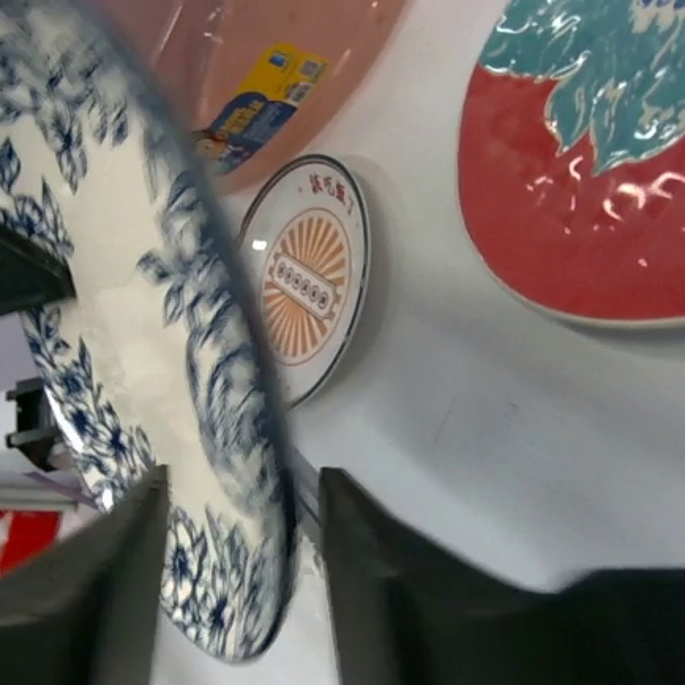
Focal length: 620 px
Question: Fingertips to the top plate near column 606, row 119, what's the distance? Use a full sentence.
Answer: Measured from the fingertips, the top plate near column 606, row 119 is 25.4 centimetres away.

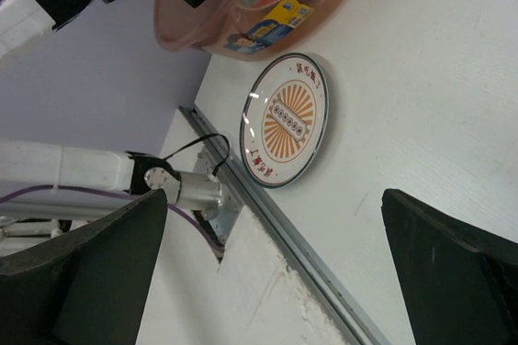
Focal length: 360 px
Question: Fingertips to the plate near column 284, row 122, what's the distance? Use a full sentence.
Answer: Measured from the fingertips, the plate near column 284, row 122 is 39.1 centimetres away.

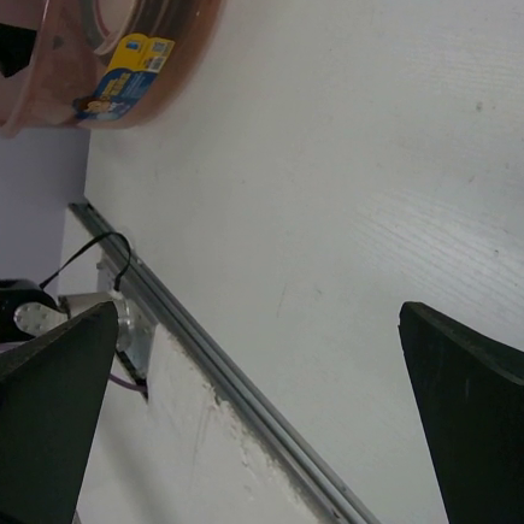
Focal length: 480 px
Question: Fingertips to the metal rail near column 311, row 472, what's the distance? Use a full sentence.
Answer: Measured from the fingertips, the metal rail near column 311, row 472 is 26.6 centimetres away.

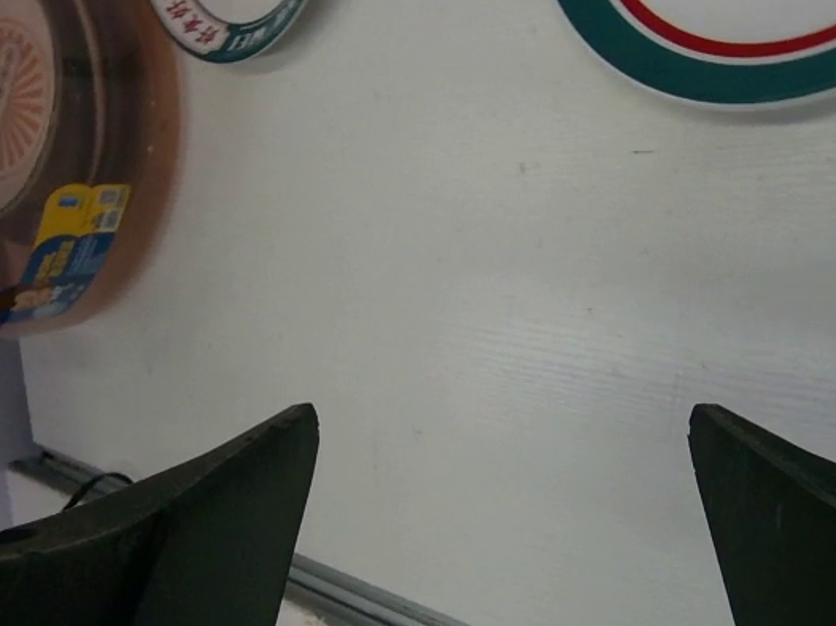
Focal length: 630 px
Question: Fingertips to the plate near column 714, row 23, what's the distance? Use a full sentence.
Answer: Measured from the fingertips, the plate near column 714, row 23 is 19.3 centimetres away.

